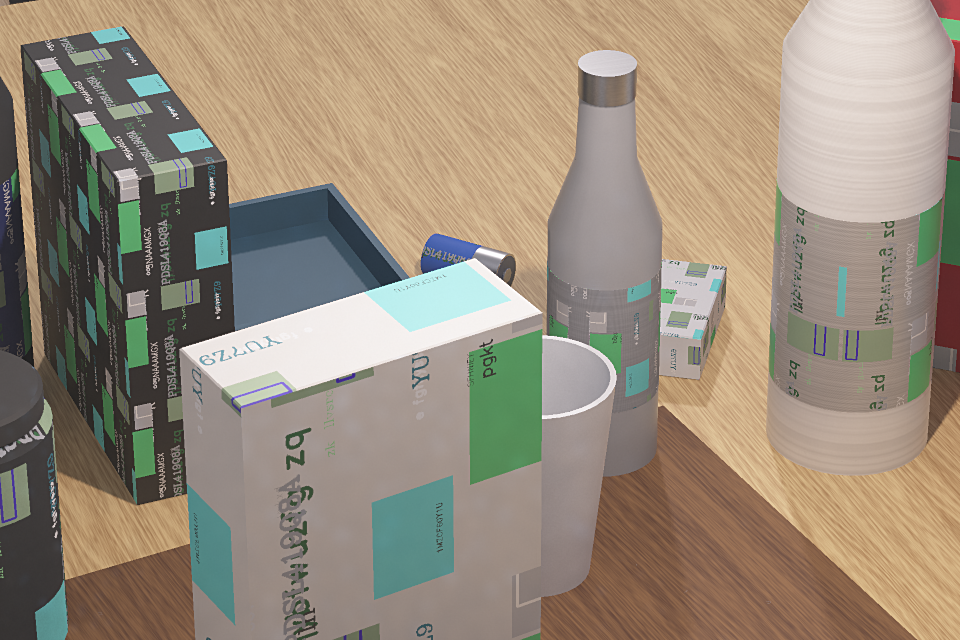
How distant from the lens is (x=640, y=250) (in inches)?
71.96

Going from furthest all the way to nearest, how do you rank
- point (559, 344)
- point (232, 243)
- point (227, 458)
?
point (232, 243) → point (559, 344) → point (227, 458)

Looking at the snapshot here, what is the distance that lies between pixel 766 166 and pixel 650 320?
0.365 metres

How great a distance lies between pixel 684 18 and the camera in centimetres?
237.8

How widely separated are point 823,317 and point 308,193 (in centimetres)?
39.6

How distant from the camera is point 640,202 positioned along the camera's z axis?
1.825 meters

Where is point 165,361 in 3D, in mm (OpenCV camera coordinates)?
(-163, 22, 1838)

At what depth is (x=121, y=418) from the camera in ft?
6.125

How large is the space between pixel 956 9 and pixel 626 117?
22.6 centimetres

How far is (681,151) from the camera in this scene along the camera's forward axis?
2.215 meters

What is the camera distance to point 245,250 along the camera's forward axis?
82.79 inches

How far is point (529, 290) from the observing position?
2067mm

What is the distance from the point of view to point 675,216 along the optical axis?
7.030 feet

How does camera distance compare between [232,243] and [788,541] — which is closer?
[788,541]

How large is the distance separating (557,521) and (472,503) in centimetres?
14.5

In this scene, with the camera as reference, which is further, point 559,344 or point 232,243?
point 232,243

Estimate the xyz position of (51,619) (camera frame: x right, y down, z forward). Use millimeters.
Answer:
(-210, 147, 1737)
